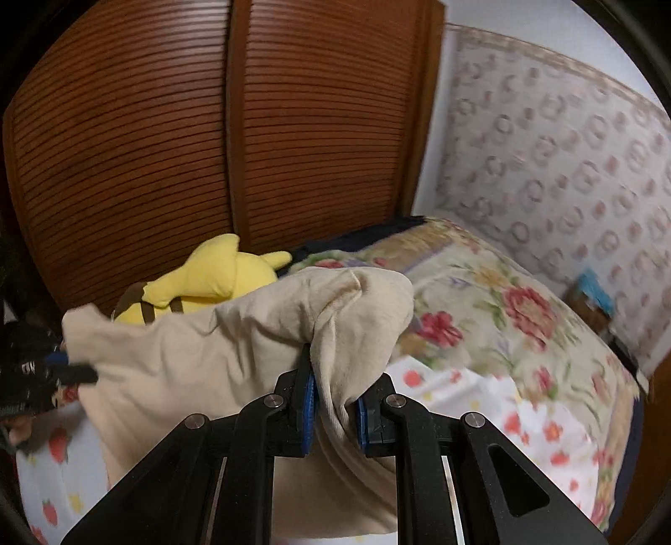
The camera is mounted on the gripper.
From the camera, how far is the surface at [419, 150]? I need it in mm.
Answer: 983
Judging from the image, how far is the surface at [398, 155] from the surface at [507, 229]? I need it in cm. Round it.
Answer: 104
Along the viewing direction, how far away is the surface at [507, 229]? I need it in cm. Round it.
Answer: 147
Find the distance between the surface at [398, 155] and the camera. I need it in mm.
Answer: 941
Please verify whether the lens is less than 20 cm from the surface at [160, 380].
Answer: Yes
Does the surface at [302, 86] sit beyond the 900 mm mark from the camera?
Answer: No
